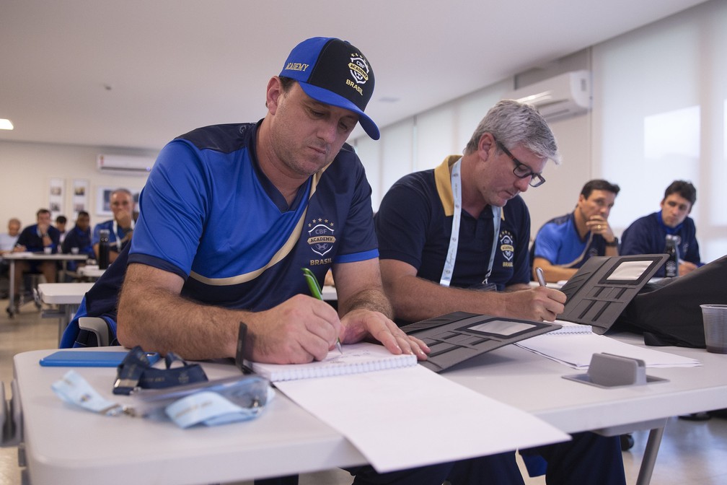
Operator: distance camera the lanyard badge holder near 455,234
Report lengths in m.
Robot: 2.33m.
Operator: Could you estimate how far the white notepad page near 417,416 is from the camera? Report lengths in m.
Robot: 1.16m.
